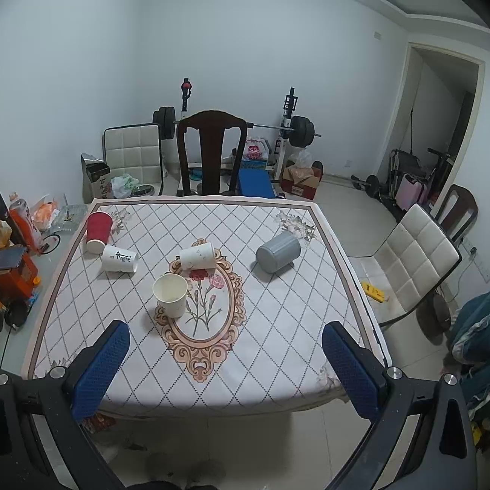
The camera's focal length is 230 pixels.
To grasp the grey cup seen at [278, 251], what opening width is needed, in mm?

I'd estimate 81 mm.

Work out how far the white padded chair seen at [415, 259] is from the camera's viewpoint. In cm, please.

86.1 cm.

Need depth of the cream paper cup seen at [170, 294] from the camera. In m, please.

Roughly 0.491 m.

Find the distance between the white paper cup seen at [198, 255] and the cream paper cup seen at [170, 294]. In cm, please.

Approximately 13.5 cm.

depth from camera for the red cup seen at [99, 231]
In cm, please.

Approximately 61.9 cm.

